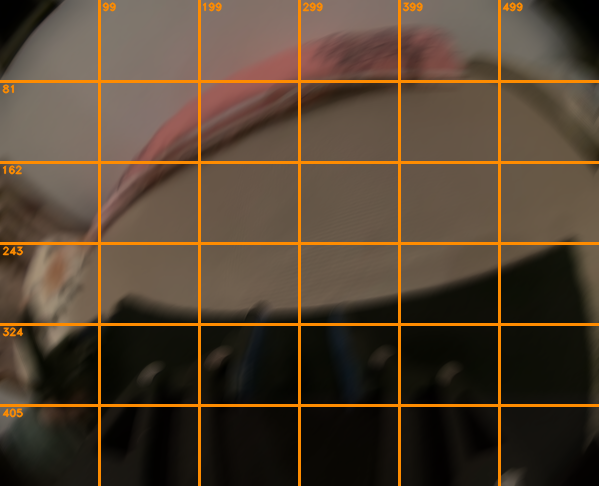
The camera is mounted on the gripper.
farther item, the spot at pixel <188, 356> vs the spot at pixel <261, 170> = the spot at pixel <261, 170>
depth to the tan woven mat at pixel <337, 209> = 7 inches
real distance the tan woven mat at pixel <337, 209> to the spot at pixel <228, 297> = 5 inches
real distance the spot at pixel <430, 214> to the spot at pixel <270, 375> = 6 inches
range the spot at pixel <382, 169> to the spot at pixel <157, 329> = 10 inches
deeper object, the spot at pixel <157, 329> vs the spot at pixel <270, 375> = the spot at pixel <157, 329>
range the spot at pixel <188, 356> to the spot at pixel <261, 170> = 8 inches
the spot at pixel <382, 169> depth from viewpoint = 7 inches
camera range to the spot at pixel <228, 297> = 7 inches
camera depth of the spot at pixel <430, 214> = 6 inches
